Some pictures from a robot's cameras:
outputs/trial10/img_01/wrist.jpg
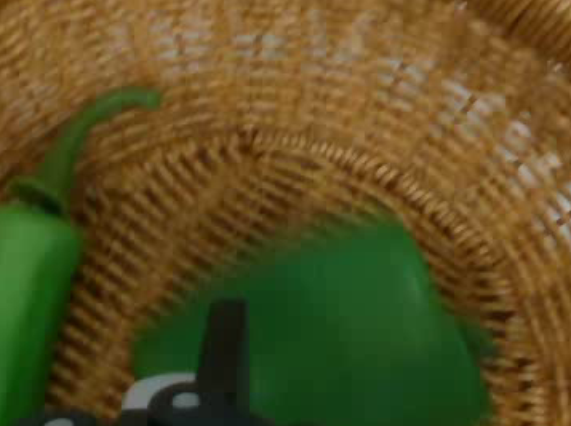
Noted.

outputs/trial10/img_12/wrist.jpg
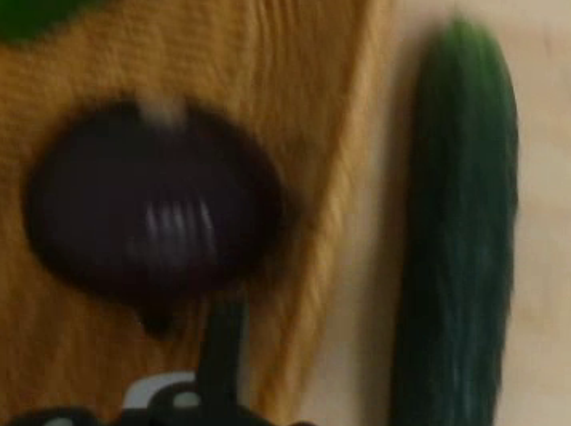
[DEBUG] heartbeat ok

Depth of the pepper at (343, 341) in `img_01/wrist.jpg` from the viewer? Estimated at 23.0 cm.
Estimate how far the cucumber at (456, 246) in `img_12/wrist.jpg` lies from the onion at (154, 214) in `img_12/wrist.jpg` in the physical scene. My estimate is 11.0 cm.
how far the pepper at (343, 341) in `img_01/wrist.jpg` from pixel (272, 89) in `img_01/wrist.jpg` Somewhere around 9.1 cm.
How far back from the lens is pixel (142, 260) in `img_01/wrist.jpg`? 29.1 cm or so.
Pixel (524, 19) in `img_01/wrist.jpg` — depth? Its depth is about 24.7 cm.
